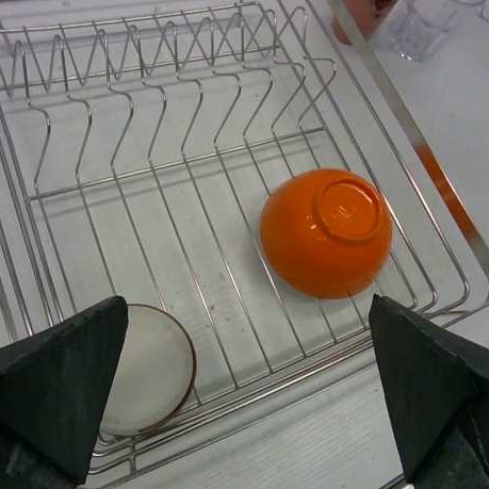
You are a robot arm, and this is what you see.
(1) The orange bowl @ (326, 221) would fall on which page of a book spread, left or right, if the image is printed mirrored? Return JSON.
Solution: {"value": "left"}
(2) Measured horizontally, which side edge of the photo is a shorter distance from the orange bowl @ (326, 221): left or right? Return JSON.
Solution: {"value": "right"}
